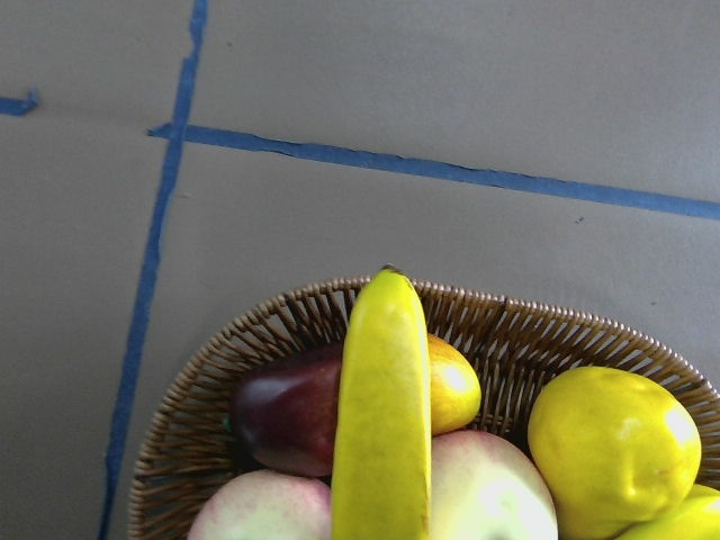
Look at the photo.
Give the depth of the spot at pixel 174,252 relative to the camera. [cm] 30.2 centimeters
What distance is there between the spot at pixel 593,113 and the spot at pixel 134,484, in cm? 32.2 centimeters
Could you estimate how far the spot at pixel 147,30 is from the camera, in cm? 31.1 centimeters
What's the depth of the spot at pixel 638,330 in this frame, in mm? 303 millimeters
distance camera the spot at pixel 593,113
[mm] 311 millimeters
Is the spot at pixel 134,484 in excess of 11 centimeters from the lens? Yes
